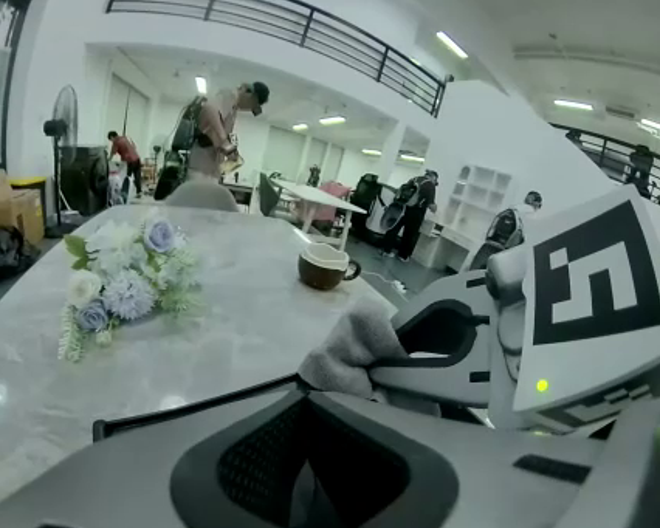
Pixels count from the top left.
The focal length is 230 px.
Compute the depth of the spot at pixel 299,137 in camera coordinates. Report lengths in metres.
4.86 m
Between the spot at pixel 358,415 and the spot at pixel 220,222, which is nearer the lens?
The spot at pixel 358,415
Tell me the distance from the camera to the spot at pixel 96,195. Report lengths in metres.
2.01 m
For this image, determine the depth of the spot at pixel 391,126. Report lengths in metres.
4.01 m
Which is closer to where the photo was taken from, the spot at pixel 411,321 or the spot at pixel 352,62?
The spot at pixel 411,321
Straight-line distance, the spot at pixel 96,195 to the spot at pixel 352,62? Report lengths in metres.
4.20 m
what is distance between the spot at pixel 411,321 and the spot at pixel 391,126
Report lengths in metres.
4.76 m
